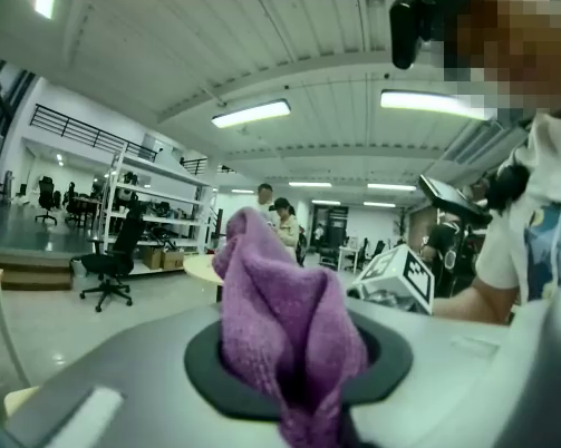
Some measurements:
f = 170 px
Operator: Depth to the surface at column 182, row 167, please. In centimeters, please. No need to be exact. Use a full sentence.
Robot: The range from the camera to the surface at column 182, row 167 is 667 centimeters.
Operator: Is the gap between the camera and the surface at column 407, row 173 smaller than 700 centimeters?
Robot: yep
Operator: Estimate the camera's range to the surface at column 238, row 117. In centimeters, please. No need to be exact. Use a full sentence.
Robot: Along the camera's viewing axis, the surface at column 238, row 117 is 175 centimeters out.
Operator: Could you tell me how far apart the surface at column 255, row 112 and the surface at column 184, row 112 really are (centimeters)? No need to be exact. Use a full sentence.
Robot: The 3D distance between the surface at column 255, row 112 and the surface at column 184, row 112 comes to 117 centimeters.
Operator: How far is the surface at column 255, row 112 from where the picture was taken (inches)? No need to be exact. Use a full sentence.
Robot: The estimated depth of the surface at column 255, row 112 from the camera is 63 inches.
